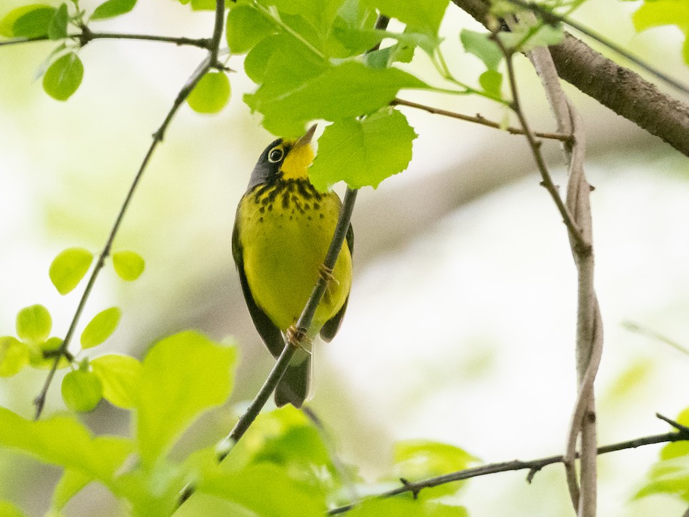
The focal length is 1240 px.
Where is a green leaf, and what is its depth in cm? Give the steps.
Pixel: (329, 96)
Opposite edges: (252, 109), (416, 78)
Size in pixels = √((416 - 252)² + (109 - 78)²) = 167 px
Real size ≈ 5.6 cm
Distance from the camera = focal length × real size / size in pixels = 1240 × 5.6 / 167 = 41.6 cm
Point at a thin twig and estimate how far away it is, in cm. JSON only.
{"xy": [132, 190], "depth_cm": 58.7}
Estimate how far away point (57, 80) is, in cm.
56.7
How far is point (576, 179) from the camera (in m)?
0.495
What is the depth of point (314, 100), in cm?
42.3
